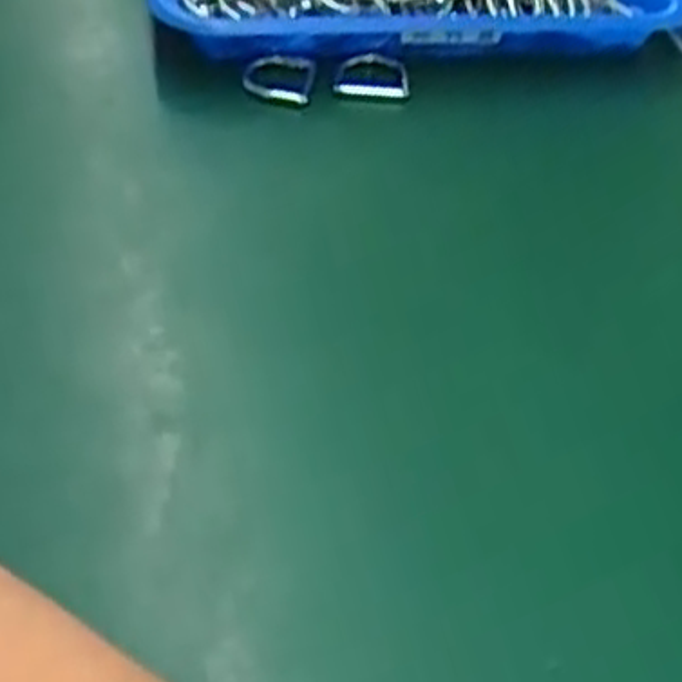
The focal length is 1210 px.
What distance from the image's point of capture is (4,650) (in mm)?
247

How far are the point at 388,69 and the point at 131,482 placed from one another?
242mm

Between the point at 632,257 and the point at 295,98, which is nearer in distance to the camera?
the point at 632,257

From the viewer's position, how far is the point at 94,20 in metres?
0.562

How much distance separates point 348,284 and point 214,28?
0.145 meters

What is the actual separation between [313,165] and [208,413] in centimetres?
14.3

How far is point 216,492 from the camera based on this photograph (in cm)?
37.2

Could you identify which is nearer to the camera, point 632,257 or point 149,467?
point 149,467

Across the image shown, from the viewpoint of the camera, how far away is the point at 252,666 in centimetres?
33.7

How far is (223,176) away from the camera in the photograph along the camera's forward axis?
19.05 inches

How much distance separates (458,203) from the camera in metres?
0.476

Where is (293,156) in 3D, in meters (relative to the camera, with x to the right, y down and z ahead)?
(-0.019, -0.075, 0.494)

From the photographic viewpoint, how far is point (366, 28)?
52.7 cm

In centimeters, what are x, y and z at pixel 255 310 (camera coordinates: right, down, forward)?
(-3.0, -1.1, 42.8)

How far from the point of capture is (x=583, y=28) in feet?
1.805

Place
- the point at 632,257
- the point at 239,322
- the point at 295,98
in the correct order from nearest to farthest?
1. the point at 239,322
2. the point at 632,257
3. the point at 295,98

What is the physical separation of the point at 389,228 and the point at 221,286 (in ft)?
0.247

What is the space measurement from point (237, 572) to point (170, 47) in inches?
10.22

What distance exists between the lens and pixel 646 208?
1.572ft

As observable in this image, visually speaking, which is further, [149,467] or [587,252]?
[587,252]

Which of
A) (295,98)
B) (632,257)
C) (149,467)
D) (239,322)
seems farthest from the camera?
(295,98)

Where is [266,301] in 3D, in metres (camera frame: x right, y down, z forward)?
(-0.026, -0.014, 0.434)

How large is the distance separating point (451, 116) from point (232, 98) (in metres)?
0.093
